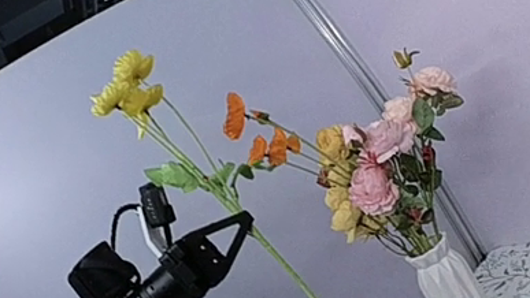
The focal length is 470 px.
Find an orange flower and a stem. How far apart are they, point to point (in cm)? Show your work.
Orange flower: pixel (234, 123), depth ≈ 61.2 cm
Stem: pixel (256, 234), depth ≈ 53.1 cm
Offset in the image plane ≈ 13.6 cm
Depth offset = 61.2 - 53.1 = 8.1 cm
Total distance = sqrt(offset in the image plane^2 + depth offset^2) = sqrt(13.6^2 + 8.1^2) = 15.8 cm
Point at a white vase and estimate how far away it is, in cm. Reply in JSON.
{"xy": [445, 275], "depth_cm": 58.4}
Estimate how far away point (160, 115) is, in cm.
91.0
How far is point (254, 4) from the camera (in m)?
1.004
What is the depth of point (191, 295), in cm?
50.2
